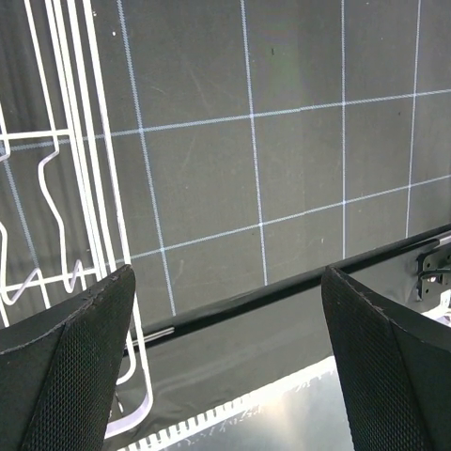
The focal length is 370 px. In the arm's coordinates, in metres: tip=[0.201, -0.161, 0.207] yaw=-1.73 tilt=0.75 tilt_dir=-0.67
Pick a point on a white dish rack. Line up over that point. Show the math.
White dish rack: at (70, 74)
Spot straight below the gripper: (135, 198)
Offset right in the picture ≈ -0.043 m
Offset up in the picture ≈ 0.098 m
Picture right, in the arm's axes = (cos(yaw), sin(yaw)) = (cos(-1.73), sin(-1.73)) = (-0.159, -0.987)
Picture up, in the arm's axes = (-sin(yaw), cos(yaw)) = (0.987, -0.159)
Move = offset right × picture right + offset up × picture up = -0.043 × (-0.159, -0.987) + 0.098 × (0.987, -0.159) = (0.104, 0.027) m
Goal = tip + move = (0.201, -0.161) + (0.104, 0.027) = (0.305, -0.134) m
Distance to move = √(0.104² + 0.027²) = 0.107 m
Lined up before the move (within 0.02 m)? 0.107 ≥ 0.02, so no
